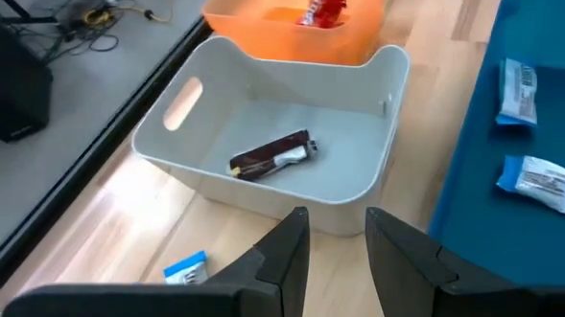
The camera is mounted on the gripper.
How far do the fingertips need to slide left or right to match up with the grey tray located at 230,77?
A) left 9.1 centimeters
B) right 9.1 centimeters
A) left 9.1 centimeters
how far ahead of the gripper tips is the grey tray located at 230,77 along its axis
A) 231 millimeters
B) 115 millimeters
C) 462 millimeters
A) 231 millimeters
